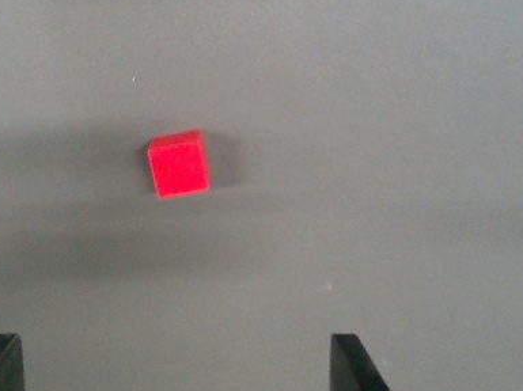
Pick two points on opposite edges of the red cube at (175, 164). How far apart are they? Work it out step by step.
True size ≈ 3.7 cm
Endpoints: (151, 169), (205, 159)
Size in the image = sqrt((205 - 151)^2 + (169 - 159)^2) = 55 px
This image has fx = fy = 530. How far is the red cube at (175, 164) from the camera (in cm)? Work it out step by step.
Depth = focal length * true size / size in the image = 530 * 3.7 / 55 = 35.7 cm
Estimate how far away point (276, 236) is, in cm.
40.5
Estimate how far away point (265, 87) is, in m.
0.374
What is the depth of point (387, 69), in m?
0.369
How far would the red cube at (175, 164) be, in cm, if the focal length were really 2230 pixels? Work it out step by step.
Depth = focal length * true size / size in the image = 2230 * 3.7 / 55 = 150.0 cm
